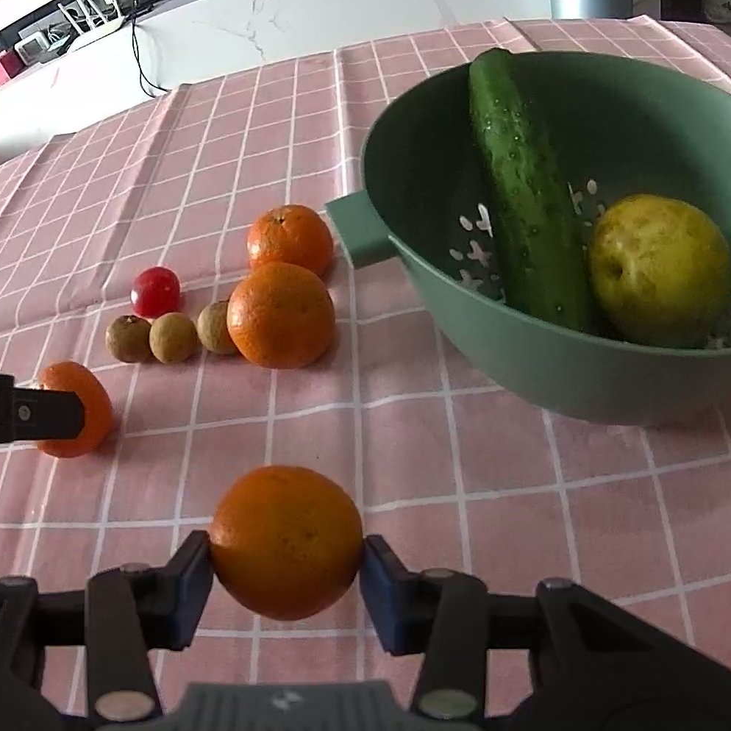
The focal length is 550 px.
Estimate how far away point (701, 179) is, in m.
0.19
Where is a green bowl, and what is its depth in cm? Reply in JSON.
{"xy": [633, 124], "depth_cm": 20.7}
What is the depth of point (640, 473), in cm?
17.3
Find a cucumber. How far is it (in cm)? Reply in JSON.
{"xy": [535, 227], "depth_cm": 18.2}
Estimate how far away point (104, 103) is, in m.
1.50
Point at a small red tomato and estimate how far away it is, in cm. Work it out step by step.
Position in the image: (155, 297)
Endpoints: (131, 296), (180, 288)
Span in pixels = √((180 − 131)² + (296 − 288)²) = 50 px
Real span ≈ 2.7 cm
Depth = focal length × real span / span in pixels = 550 × 2.7 / 50 = 29.7 cm
